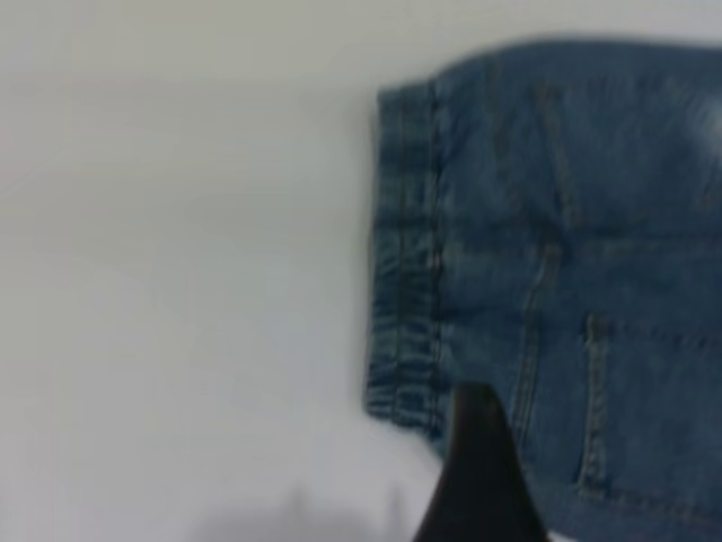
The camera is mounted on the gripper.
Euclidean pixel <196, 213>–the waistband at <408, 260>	14.9cm
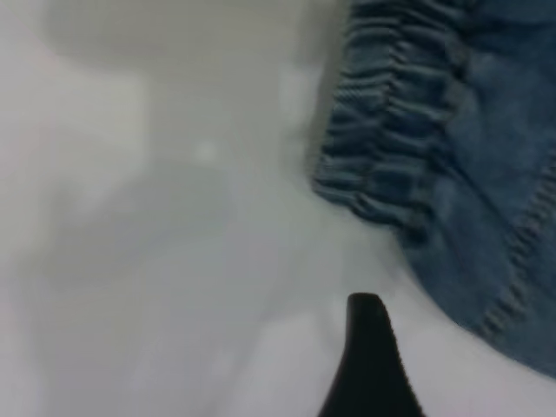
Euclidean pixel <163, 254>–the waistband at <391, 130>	9.5cm
